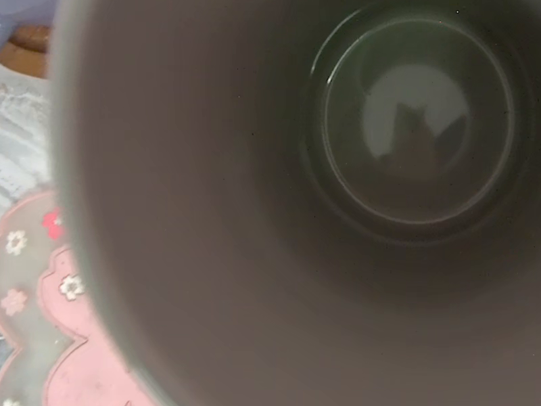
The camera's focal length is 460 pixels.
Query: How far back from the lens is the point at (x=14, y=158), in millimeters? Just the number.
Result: 248
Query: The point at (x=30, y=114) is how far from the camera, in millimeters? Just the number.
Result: 244
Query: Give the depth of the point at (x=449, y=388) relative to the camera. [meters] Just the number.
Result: 0.065
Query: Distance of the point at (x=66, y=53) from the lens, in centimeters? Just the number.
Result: 5.4
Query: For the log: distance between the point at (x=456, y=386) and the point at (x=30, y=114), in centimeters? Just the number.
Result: 23.1
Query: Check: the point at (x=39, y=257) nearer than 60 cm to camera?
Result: yes
